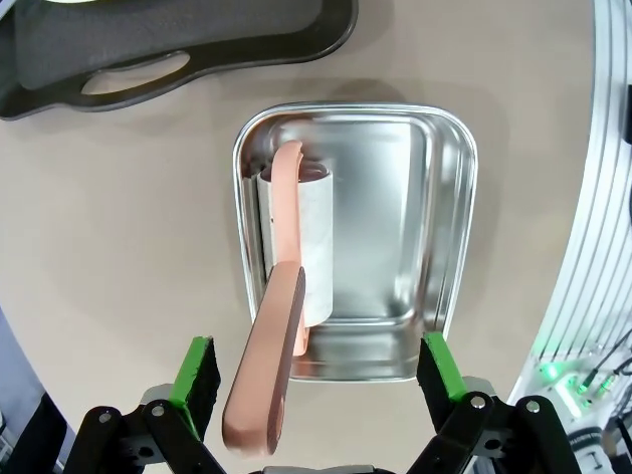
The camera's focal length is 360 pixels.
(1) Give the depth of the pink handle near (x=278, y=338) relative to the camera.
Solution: Roughly 14.0 cm
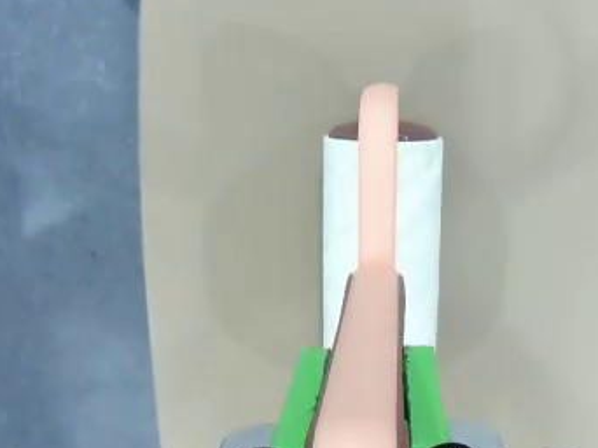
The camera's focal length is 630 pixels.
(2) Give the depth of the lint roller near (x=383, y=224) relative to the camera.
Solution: Roughly 17.6 cm
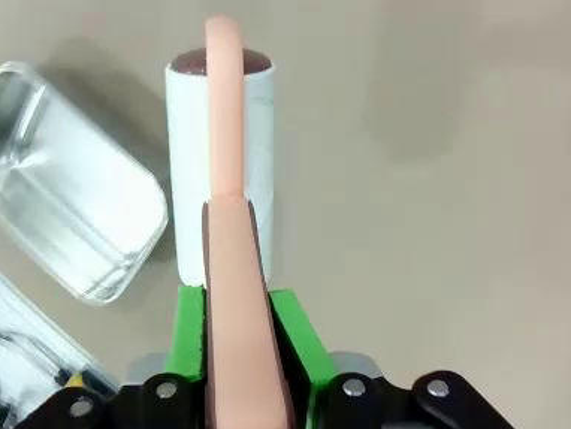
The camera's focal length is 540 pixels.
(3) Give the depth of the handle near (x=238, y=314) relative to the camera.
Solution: Roughly 13.1 cm
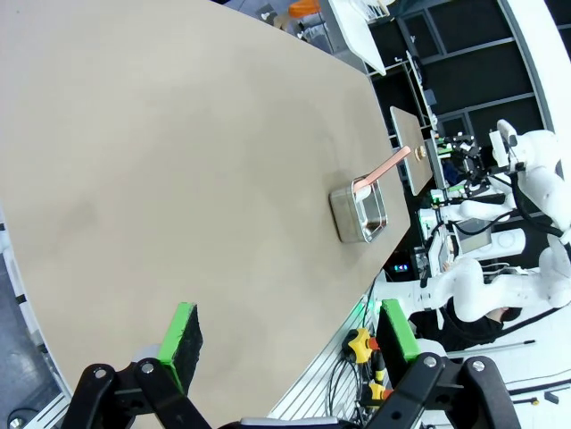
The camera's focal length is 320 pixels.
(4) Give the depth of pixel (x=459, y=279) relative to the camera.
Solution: Roughly 93.2 cm
